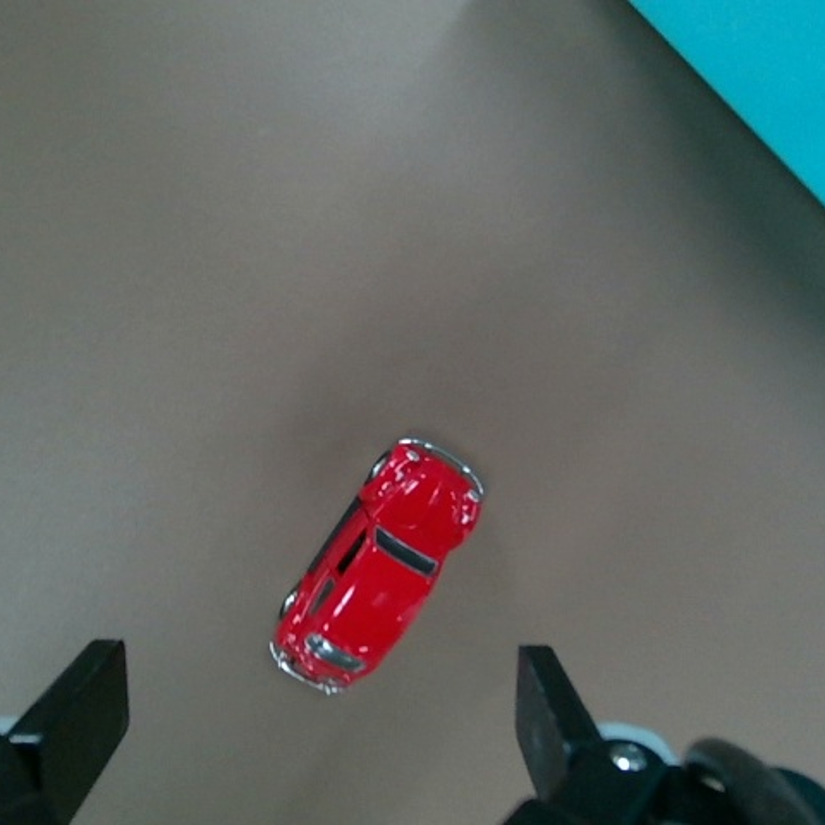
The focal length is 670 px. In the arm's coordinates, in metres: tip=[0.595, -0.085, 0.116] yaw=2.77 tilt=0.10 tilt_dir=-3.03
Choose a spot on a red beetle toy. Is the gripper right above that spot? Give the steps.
Red beetle toy: pixel (368, 583)
Going straight down, the gripper lands at: (317, 536)
Gap right in the image ≈ 0.018 m
Gap up in the image ≈ -0.011 m
Image right, in the arm's axes = (cos(yaw), sin(yaw)) = (cos(2.77), sin(2.77)) = (-0.932, 0.363)
Image up, in the arm's axes = (-sin(yaw), cos(yaw)) = (-0.363, -0.932)
Move = gap right × image right + gap up × image up = 0.018 × (-0.932, 0.363) + (-0.011) × (-0.363, -0.932) = (-0.013, 0.017) m
New position = tip + move = (0.595, -0.085) + (-0.013, 0.017) = (0.582, -0.068) m
Length of the move = √((-0.013)² + 0.017²) = 0.021 m
Lined up (within 0.02 m)? 0.021 ≥ 0.02, so no
